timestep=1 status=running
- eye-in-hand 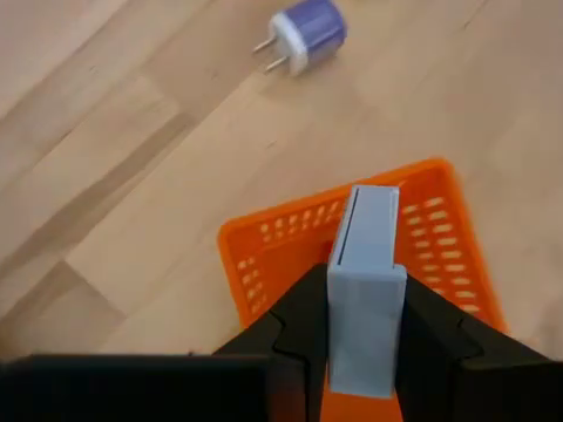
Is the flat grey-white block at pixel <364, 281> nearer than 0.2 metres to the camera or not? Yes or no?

Yes

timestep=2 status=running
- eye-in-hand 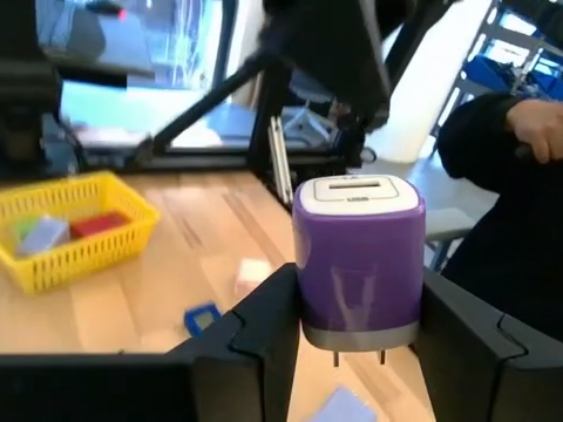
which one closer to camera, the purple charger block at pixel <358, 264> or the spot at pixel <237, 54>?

The purple charger block at pixel <358, 264>

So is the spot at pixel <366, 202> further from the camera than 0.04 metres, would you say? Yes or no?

Yes

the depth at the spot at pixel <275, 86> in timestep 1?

Around 0.231 metres

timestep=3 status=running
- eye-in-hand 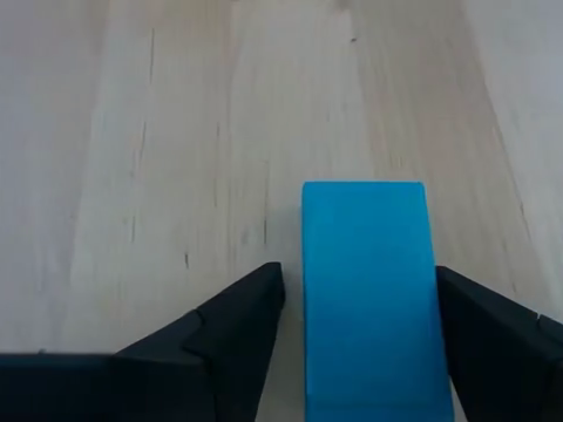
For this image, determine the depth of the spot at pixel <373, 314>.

Around 0.081 metres

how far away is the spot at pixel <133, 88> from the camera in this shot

Around 0.126 metres

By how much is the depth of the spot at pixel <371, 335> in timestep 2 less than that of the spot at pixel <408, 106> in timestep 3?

0.036 metres

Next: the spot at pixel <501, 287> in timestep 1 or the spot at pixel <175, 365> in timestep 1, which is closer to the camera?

The spot at pixel <175, 365> in timestep 1

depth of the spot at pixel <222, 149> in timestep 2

Around 0.737 metres

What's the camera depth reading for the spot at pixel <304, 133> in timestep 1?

Around 0.229 metres

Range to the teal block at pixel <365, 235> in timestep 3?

Around 0.087 metres

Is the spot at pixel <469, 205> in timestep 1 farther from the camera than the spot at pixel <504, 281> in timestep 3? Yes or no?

Yes

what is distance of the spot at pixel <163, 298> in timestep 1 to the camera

Around 0.216 metres

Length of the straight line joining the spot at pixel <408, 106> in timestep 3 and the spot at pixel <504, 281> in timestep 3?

Around 0.060 metres

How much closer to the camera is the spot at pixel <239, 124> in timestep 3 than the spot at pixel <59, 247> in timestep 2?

0.267 metres

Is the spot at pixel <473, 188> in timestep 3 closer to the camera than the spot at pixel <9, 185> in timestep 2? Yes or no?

Yes

